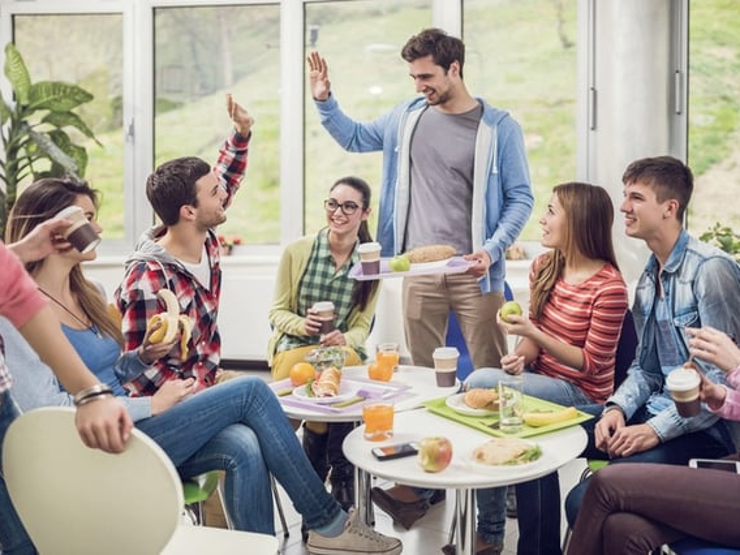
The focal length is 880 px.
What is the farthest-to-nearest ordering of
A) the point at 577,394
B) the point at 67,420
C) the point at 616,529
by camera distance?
1. the point at 577,394
2. the point at 616,529
3. the point at 67,420

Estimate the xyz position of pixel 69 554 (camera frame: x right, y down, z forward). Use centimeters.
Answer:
(-52, 48, 152)

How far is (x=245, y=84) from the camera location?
575 centimetres

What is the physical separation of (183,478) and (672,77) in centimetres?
373

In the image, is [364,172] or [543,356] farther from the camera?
[364,172]

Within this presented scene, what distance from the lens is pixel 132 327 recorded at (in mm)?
2537

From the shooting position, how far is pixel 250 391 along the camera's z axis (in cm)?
223

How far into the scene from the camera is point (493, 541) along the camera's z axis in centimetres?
270

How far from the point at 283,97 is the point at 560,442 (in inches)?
157

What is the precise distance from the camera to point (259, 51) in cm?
571

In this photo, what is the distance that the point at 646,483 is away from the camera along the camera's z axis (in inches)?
74.2

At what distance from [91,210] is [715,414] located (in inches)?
67.9

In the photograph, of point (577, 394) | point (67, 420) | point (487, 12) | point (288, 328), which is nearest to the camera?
point (67, 420)

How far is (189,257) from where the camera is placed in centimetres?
278

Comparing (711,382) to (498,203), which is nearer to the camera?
(711,382)

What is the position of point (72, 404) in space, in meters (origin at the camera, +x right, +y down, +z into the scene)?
(-0.71, 0.30, 2.12)

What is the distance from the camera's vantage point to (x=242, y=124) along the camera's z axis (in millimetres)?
3285

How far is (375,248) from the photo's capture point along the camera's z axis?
302cm

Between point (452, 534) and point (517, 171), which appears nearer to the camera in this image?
point (452, 534)

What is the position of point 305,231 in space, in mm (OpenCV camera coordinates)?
(-421, -302, 5763)

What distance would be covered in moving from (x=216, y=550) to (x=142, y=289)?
972 mm

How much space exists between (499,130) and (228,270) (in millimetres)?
2632

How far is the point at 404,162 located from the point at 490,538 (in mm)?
1496
